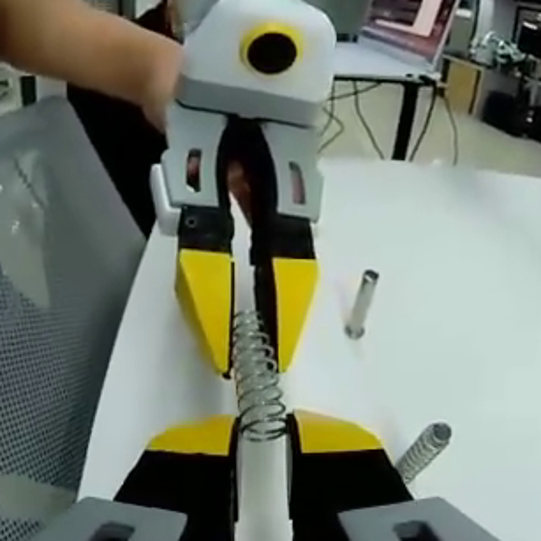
Estimate the distance between the camera and the spring at <261, 416>.
1. 0.118 m
2. 0.204 m
1
Do you know how wide the spring at <261, 416> is?
0.016 m
